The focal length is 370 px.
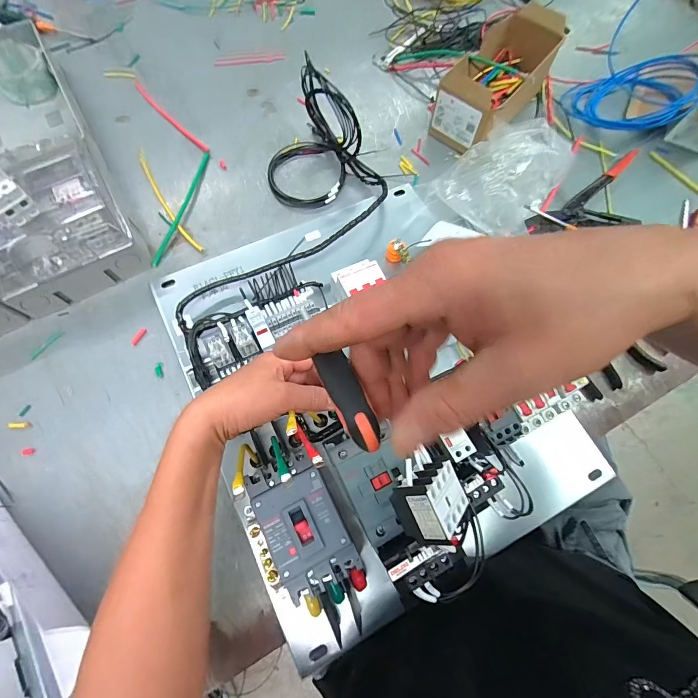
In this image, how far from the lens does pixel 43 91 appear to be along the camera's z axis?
59.1 cm

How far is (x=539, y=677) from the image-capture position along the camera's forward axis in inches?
12.99

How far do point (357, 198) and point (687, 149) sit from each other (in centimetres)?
60.9

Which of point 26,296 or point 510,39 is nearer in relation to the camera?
point 26,296

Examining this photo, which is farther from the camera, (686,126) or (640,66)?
(640,66)

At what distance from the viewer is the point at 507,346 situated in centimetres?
14.1

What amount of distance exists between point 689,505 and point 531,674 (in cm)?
108.7

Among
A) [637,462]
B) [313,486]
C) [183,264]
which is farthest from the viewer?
[637,462]

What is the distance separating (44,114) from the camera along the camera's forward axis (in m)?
0.597

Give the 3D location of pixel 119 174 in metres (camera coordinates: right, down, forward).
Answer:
(-0.368, -0.280, 0.590)

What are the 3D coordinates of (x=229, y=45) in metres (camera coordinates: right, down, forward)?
(-0.228, -0.576, 0.696)

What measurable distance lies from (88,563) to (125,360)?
234 millimetres

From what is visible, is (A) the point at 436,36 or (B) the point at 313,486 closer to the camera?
(B) the point at 313,486

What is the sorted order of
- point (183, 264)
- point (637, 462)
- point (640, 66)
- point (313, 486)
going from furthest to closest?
point (637, 462) > point (640, 66) > point (183, 264) > point (313, 486)

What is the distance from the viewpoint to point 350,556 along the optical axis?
365mm

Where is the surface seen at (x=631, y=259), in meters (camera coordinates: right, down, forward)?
(0.109, -0.035, 0.141)

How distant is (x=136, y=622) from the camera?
0.261 m

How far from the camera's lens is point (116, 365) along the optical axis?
18.97 inches

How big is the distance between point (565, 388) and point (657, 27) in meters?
1.046

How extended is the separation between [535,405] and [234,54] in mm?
800

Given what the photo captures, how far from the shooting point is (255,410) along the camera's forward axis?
0.330 meters

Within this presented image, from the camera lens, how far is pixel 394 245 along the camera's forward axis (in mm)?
517

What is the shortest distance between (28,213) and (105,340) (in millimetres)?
168
